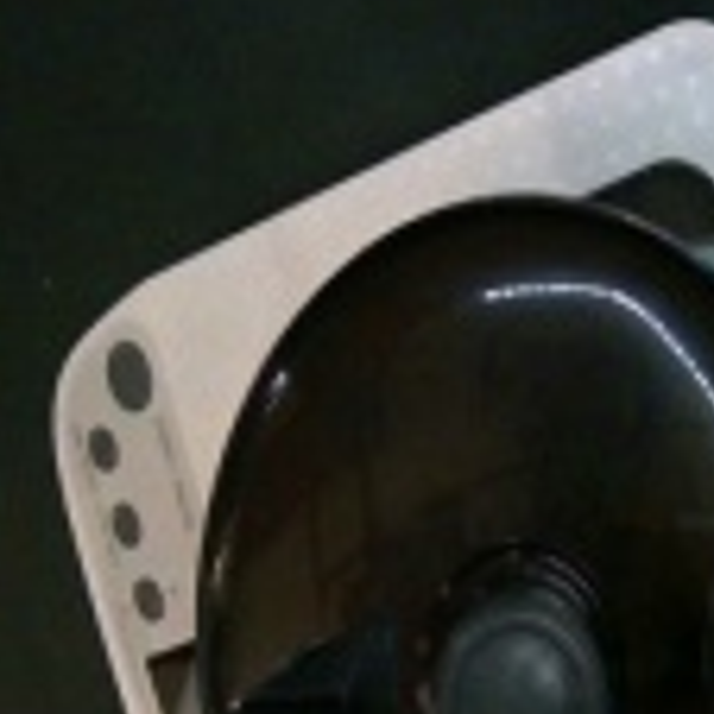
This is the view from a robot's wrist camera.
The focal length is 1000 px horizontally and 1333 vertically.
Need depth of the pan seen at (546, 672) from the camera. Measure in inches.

About 5.5 in

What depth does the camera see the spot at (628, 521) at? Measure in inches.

About 6.1 in

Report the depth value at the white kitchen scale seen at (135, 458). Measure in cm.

About 25.9 cm

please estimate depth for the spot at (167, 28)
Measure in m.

About 0.276 m

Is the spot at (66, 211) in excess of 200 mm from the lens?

Yes

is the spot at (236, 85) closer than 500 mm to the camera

Yes

